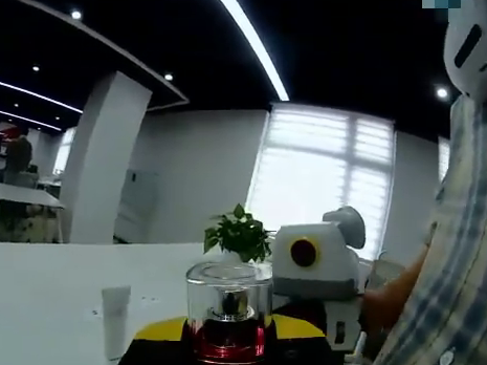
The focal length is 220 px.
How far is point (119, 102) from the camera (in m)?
2.35
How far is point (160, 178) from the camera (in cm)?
337.2
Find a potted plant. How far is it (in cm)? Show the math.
Pixel: (240, 234)
Edges: (214, 226), (268, 239)
Apparent span = √((268 - 214)² + (239 - 226)²) = 56 px
True span ≈ 31.6 cm
Depth = focal length · true span / apparent span = 220 · 31.6 / 56 = 124.1 cm
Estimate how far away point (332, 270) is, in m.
0.15
